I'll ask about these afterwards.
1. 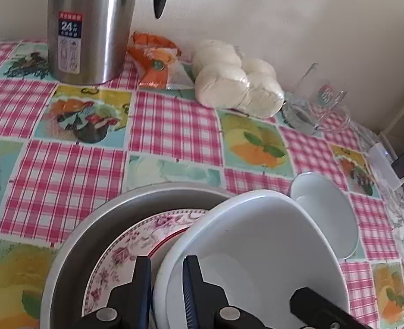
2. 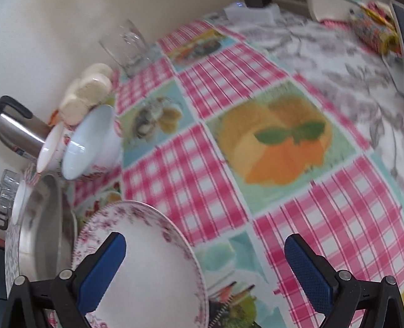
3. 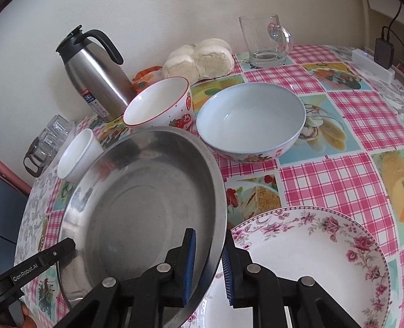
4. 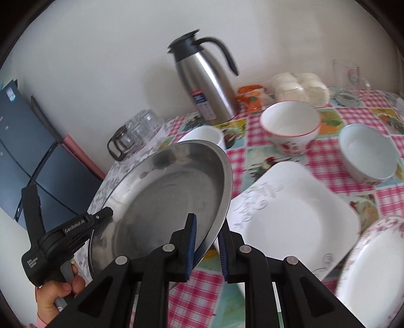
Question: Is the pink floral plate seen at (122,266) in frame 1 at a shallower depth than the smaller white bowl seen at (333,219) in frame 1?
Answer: yes

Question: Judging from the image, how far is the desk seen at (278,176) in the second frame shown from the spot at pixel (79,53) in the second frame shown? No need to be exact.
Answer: Just about 0.60 m.

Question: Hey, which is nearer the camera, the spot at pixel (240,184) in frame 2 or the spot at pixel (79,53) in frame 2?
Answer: Should be the spot at pixel (240,184) in frame 2.

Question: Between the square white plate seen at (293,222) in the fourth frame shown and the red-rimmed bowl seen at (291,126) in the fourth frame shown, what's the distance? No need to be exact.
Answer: Just about 0.19 m.

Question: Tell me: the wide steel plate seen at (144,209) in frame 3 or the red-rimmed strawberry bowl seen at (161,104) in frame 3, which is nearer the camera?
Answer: The wide steel plate is nearer.

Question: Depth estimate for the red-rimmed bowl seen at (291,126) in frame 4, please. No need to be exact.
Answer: It's roughly 0.27 m from the lens.

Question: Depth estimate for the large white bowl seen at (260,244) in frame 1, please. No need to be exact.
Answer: It's 0.15 m away.

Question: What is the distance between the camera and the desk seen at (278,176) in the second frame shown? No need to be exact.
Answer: Approximately 0.15 m.

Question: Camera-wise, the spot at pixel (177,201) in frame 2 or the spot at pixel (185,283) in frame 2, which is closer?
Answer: Closer: the spot at pixel (185,283) in frame 2

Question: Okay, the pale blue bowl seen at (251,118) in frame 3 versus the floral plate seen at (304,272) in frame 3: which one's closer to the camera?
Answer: That would be the floral plate.

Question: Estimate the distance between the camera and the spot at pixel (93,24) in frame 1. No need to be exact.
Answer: Approximately 0.29 m.

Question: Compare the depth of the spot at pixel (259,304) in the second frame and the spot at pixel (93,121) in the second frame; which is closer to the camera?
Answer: The spot at pixel (259,304) in the second frame.

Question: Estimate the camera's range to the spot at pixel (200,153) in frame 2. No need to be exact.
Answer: 0.20 m or so.

